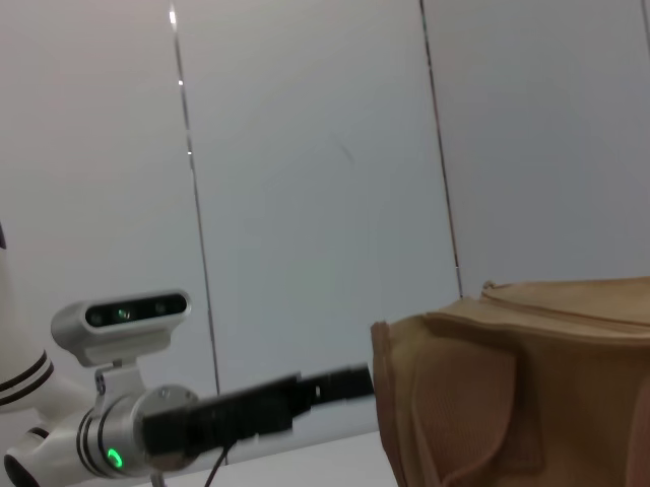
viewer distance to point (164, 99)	0.858 meters
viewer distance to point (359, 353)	0.924 meters
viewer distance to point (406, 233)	0.964 meters
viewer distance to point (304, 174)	0.917 meters
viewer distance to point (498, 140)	0.904 meters
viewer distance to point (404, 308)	0.955 meters
